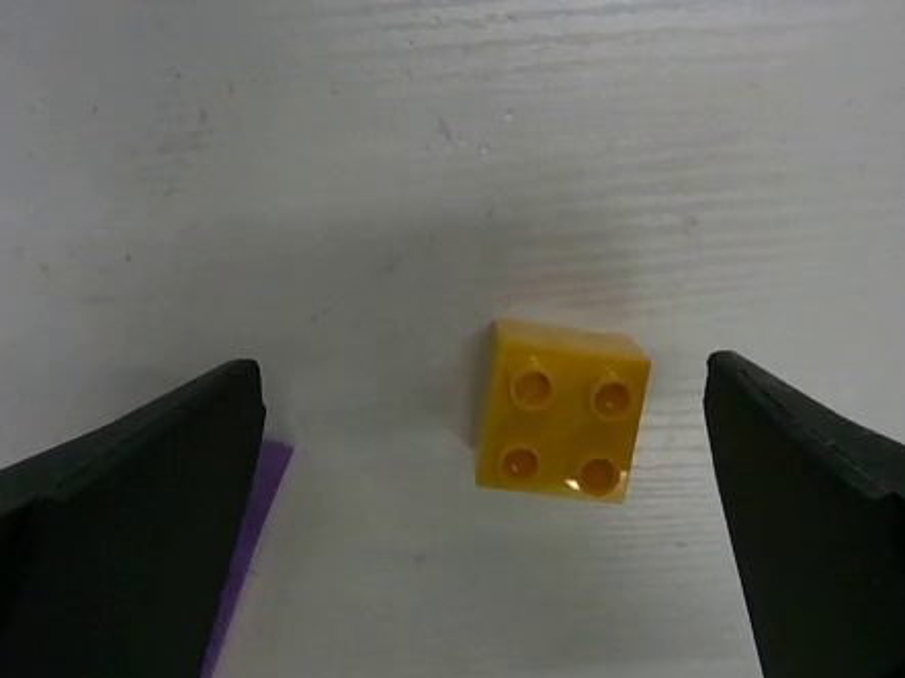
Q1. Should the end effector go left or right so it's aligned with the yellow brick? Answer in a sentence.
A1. I'd say right.

